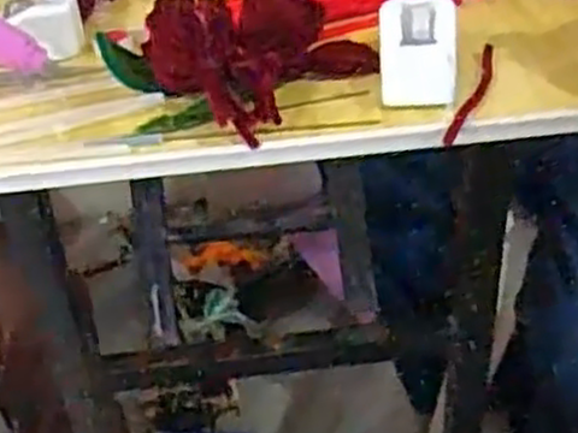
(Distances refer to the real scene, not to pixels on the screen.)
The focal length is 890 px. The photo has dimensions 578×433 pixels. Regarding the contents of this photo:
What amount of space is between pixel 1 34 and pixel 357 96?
256mm

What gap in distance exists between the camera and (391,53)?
61.5 cm

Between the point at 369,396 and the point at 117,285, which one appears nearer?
the point at 117,285

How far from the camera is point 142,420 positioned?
4.090ft

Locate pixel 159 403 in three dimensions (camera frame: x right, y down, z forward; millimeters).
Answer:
(-186, 267, 1255)

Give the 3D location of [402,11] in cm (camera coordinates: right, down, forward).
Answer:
(8.0, -14.5, 64.6)

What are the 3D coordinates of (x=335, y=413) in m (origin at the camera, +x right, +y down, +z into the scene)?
(0.065, 0.280, 1.262)

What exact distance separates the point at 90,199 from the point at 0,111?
0.335m

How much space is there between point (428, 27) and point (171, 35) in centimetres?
17.7

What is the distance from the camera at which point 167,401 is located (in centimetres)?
125.8

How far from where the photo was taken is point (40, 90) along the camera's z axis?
2.171 feet

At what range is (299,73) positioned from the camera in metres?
0.649

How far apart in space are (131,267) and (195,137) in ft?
1.421

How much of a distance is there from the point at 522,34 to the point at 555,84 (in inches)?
3.60

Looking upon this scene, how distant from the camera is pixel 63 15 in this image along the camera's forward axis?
708 mm

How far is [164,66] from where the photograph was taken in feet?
2.055

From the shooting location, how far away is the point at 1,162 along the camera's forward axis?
592mm

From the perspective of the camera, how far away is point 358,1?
29.76 inches

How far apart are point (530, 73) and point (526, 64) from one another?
15 millimetres
